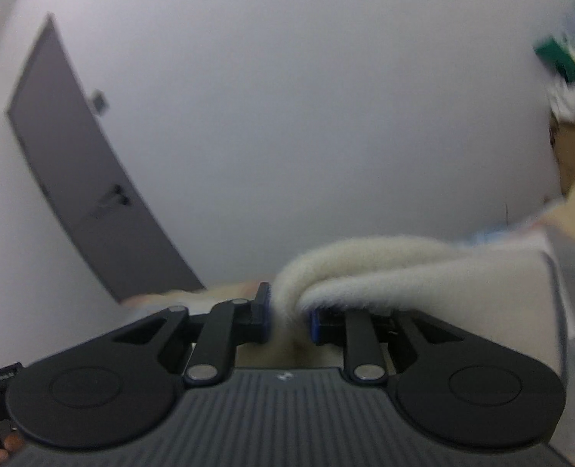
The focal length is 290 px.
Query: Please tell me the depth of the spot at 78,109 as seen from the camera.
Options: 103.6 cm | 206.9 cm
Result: 103.6 cm
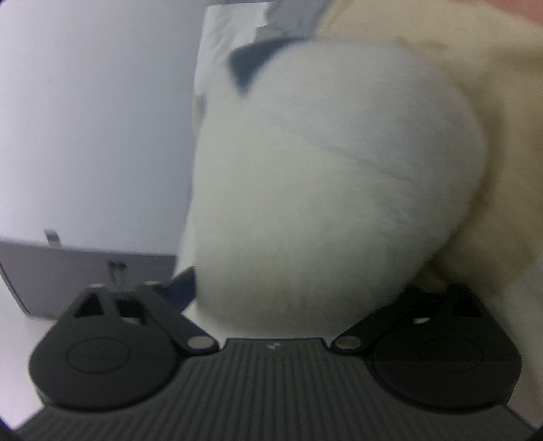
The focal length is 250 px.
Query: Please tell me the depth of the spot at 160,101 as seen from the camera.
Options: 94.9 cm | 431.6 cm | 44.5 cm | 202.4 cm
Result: 94.9 cm
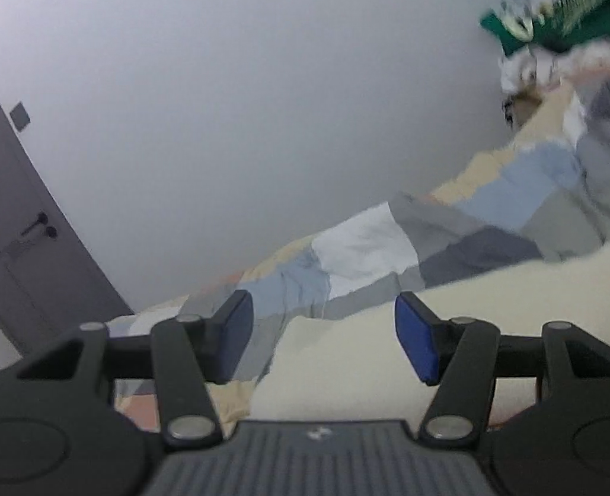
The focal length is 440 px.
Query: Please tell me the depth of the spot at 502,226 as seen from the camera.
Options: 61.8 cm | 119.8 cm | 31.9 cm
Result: 61.8 cm
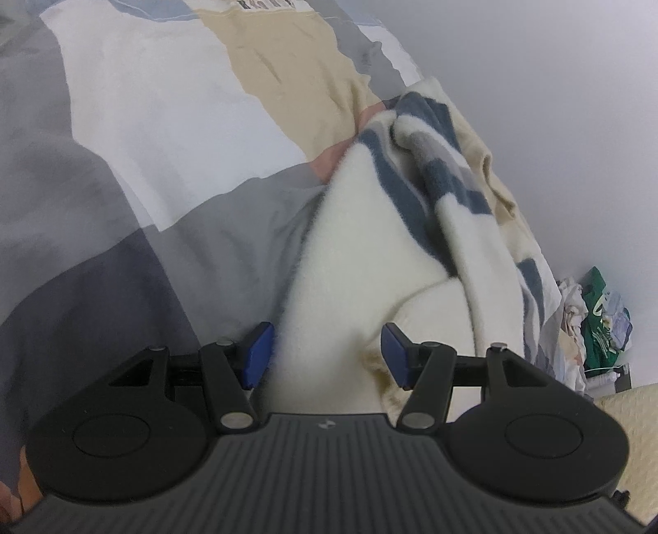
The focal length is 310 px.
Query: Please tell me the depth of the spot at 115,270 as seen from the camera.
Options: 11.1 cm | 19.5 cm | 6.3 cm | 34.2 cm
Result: 11.1 cm
